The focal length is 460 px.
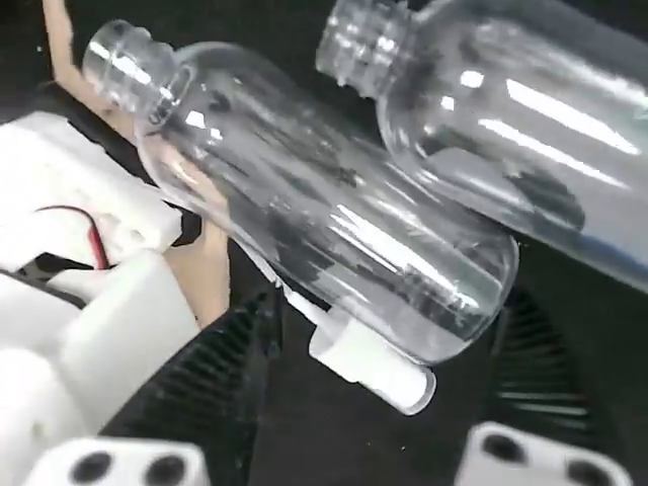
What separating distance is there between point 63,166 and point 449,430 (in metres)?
0.167

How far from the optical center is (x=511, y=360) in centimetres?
9.6

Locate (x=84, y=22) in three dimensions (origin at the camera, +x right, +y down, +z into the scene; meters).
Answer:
(-0.066, -0.061, 0.130)

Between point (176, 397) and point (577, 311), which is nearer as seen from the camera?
point (176, 397)

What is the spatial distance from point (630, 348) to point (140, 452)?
0.148 metres

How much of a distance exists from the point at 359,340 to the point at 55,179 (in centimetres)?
11.0

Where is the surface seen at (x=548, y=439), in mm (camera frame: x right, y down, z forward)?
(38, 34, 77)

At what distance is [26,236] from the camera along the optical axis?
0.503 feet

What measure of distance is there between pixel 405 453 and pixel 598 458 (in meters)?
0.131

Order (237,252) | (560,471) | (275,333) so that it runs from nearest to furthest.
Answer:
(560,471) → (275,333) → (237,252)

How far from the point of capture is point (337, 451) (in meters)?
0.200

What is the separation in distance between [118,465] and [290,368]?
11.0 cm

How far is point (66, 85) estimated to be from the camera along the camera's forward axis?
14.2cm

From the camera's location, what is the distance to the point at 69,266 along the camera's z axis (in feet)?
0.514

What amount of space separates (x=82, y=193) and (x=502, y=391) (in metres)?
0.132

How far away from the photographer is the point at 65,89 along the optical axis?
0.467 feet

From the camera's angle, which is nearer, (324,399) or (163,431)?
(163,431)

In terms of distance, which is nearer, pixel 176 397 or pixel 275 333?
pixel 176 397

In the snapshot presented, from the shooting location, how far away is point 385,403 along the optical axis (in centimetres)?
18.0

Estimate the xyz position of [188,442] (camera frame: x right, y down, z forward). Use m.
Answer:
(-0.023, 0.036, 0.082)

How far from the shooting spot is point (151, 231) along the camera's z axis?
0.151m

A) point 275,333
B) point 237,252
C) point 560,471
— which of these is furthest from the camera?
point 237,252

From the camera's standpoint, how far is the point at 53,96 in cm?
14.4
